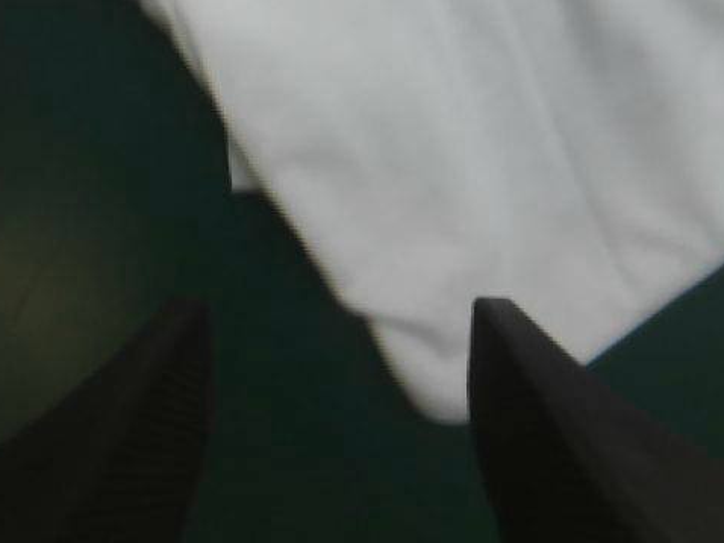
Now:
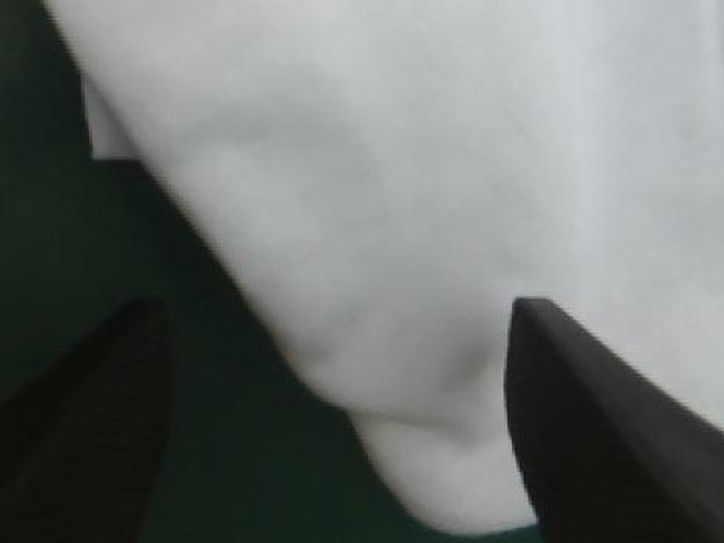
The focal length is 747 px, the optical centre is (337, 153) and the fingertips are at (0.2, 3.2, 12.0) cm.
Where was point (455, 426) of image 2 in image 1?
[432, 336]
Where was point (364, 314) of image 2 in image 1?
[370, 258]
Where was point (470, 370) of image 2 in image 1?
[436, 295]
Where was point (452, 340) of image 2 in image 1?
[422, 277]
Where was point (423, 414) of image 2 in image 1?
[411, 323]
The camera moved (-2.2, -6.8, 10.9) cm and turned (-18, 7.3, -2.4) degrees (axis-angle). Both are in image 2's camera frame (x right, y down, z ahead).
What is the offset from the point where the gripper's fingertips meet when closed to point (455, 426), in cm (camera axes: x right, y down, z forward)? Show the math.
Match in image 1: (432, 336)
Lens distortion: small
Without the rotation = (432, 336) rotated by (18, -7.3, 2.4) degrees = (332, 99)
Disparity in y = 99 − 426 = -327 px
Pixels from centre = 99 − 153 = -54 px
Depth = (focal length × move down − pixels from centre × move ahead) / disparity = (747 × (-6.8) − (-54) × 10.9) / (-327) = (-5079.6 − (-588.6)) / (-327) = -4491 / (-327) = 13.7 cm
Right of the camera = (x − centre x) × depth / focal length = (455 − 337) × 13.7 / 747 = 2.2 cm
Down from the camera = (y − centre y) × depth / focal length = (426 − 153) × 13.7 / 747 = 5.0 cm
Offset = (right, down, depth) − fingertips = (2.2, 5.0, 13.7) − (0.2, 3.2, 12.0) = (2.0, 1.8, 1.7) cm
Between the fingers? no
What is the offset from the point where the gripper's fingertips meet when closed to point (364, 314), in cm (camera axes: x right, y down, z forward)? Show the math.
Match in image 1: (370, 258)
Lens distortion: small
Without the rotation = (370, 258) rotated by (18, -7.3, 2.4) degrees = (274, 20)
Disparity in y = 20 − 314 = -294 px
Pixels from centre = 20 − 153 = -133 px
Depth = (focal length × move down − pixels from centre × move ahead) / disparity = (747 × (-6.8) − (-133) × 10.9) / (-294) = (-5079.6 − (-1449.7)) / (-294) = -3629.9 / (-294) = 12.3 cm
Right of the camera = (x − centre x) × depth / focal length = (364 − 337) × 12.3 / 747 = 0.4 cm
Down from the camera = (y − centre y) × depth / focal length = (314 − 153) × 12.3 / 747 = 2.7 cm
Offset = (right, down, depth) − fingertips = (0.4, 2.7, 12.3) − (0.2, 3.2, 12.0) = (0.2, -0.5, 0.3) cm
Between the fingers? yes
